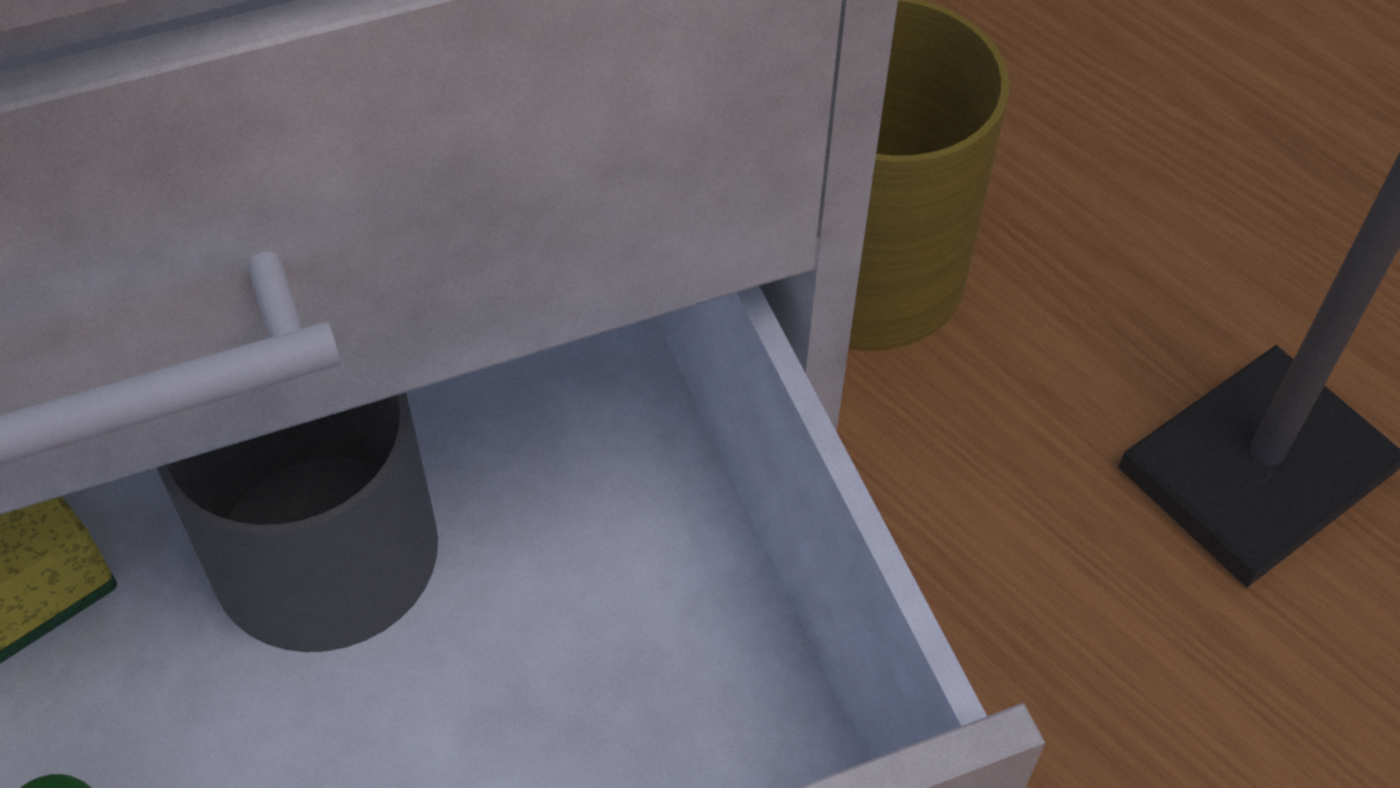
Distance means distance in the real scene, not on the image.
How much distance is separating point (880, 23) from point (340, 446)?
0.933 ft

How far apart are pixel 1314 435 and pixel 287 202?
1.404 ft

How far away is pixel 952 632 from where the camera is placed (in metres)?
0.61

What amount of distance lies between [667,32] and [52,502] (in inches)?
12.12

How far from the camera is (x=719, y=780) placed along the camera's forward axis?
1.840ft

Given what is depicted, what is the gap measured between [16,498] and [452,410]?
0.23 m

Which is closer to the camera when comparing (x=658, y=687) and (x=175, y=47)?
(x=175, y=47)

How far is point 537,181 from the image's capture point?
42.0 centimetres

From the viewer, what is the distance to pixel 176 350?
418 mm

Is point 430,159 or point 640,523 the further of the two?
point 640,523

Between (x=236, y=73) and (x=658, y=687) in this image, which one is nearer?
(x=236, y=73)

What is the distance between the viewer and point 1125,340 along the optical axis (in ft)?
2.28

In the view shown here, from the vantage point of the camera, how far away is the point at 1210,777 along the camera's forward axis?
583mm

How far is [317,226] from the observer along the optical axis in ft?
1.32

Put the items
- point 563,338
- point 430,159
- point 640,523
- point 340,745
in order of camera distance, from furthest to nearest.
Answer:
point 640,523, point 340,745, point 563,338, point 430,159

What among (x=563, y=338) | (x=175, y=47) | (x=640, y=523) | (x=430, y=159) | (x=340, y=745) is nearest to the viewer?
(x=175, y=47)

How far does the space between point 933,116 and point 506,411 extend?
0.700ft

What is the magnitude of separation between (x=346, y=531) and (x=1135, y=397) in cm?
32.7

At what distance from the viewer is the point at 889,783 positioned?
1.382ft

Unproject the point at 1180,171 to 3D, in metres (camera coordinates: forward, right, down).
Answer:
(0.750, 0.217, -0.100)

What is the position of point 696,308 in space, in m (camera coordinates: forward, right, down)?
(0.604, -0.001, -0.031)

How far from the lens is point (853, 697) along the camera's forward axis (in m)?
0.56

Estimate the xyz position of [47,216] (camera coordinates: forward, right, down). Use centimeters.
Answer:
(36.9, -14.5, -3.9)
